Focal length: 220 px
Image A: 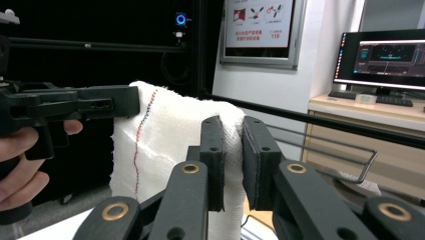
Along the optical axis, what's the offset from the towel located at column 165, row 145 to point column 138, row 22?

1.17m

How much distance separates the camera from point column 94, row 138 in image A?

1.47m

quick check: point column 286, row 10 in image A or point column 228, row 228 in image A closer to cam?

point column 228, row 228 in image A

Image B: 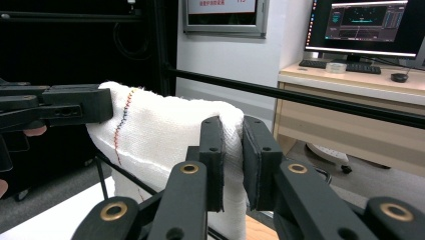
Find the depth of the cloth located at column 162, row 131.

0.16m

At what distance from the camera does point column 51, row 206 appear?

1.28m

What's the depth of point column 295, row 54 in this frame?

1.43m

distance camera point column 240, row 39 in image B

1.35m

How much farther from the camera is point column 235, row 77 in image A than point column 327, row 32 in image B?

0.28m

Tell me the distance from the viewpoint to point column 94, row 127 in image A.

1.45m

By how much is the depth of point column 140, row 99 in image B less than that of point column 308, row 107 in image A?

1.20m

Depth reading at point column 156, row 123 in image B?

0.16m

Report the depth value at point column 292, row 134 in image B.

1.40m

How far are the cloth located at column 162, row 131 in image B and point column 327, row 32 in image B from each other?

1.60m

